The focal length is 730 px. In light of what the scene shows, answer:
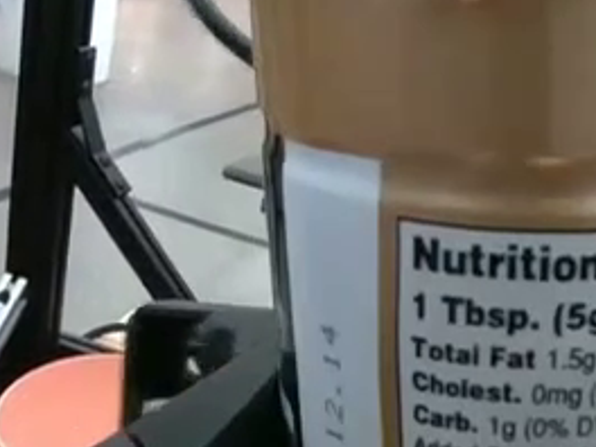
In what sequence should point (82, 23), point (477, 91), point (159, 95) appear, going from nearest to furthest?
point (477, 91) < point (82, 23) < point (159, 95)

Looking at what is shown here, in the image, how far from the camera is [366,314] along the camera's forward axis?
0.07 metres

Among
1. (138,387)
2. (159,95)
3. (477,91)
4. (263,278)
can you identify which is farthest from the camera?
(159,95)

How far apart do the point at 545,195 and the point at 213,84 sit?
5299mm

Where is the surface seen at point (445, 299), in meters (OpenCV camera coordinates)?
(0.013, 0.007, 0.063)

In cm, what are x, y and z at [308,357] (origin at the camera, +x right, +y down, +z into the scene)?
(0.1, 1.4, 7.7)

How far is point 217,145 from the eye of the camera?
4225 millimetres

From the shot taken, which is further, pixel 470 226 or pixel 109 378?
pixel 109 378

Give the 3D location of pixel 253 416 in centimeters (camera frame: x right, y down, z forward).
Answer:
(-0.5, 2.2, 8.5)

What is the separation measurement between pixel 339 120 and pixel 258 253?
2983 millimetres

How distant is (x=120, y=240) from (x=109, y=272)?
7.006ft

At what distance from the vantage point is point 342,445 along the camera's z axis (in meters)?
0.08

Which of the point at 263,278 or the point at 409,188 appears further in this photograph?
the point at 263,278

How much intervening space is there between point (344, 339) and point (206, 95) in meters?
5.00

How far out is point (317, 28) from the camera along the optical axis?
6.3 cm

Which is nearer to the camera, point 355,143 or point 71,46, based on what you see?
point 355,143

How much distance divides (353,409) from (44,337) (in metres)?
0.61

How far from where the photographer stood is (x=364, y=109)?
0.206ft

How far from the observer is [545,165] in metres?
0.06

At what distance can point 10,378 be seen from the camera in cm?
63.3

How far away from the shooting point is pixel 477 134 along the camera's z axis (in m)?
0.06

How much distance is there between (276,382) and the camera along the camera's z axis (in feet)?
0.30
